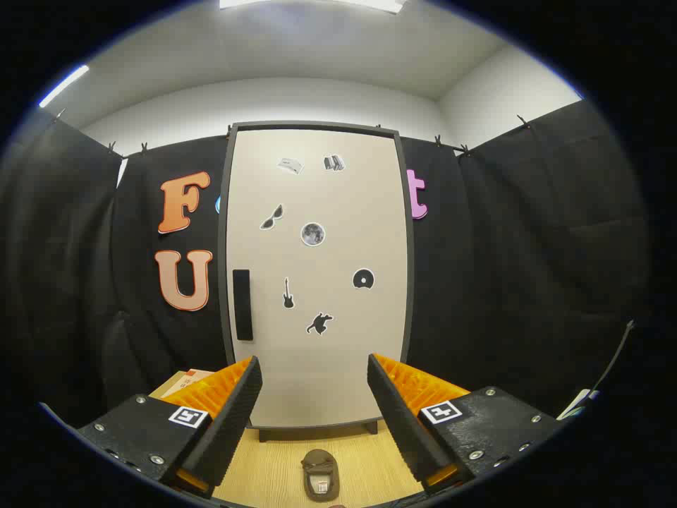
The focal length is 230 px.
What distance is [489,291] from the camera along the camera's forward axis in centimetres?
96.0

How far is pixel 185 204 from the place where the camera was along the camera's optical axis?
0.81m

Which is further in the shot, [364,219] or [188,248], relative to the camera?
[188,248]

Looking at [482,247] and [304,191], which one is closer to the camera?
[304,191]

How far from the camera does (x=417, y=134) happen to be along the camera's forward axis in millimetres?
1185

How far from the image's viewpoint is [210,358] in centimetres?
79.2

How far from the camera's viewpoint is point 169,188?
796 millimetres

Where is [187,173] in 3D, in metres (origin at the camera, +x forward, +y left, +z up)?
(0.813, 0.654, 0.424)

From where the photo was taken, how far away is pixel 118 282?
2.331ft

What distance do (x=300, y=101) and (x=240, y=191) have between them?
3.588 feet

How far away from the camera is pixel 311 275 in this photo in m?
0.38

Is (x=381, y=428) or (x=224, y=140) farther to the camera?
(x=224, y=140)

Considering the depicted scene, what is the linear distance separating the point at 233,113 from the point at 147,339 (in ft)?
4.57

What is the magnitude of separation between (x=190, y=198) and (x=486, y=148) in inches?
58.69

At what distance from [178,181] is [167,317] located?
700mm

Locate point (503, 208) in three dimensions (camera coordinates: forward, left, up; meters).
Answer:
(0.885, -0.805, 0.256)

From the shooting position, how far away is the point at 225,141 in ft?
2.79

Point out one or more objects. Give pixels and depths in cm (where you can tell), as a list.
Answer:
- cardboard box (185, 382)
- black vertical handle (242, 304): 34.3 cm
- shoe cabinet (315, 275): 37.9 cm
- dark olive shoe (320, 475)
